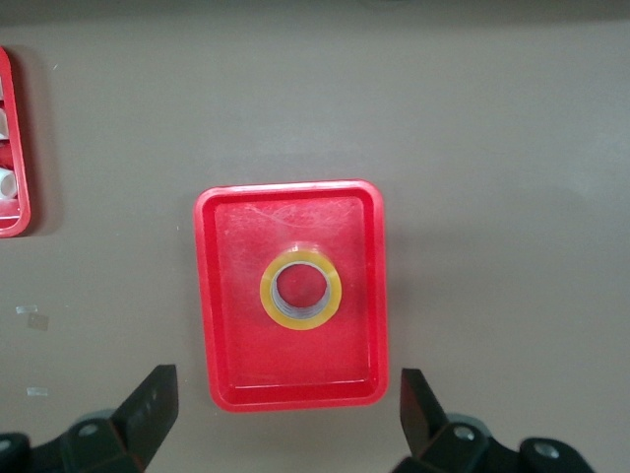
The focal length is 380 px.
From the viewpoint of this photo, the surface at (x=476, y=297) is 58 cm away.
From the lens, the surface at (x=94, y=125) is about 54 cm away.
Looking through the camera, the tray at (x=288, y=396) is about 57 cm away.
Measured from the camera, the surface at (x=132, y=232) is 56 cm away.
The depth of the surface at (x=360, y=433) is 60 cm.
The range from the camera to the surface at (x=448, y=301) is 58 cm.
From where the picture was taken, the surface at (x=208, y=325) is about 55 cm away.
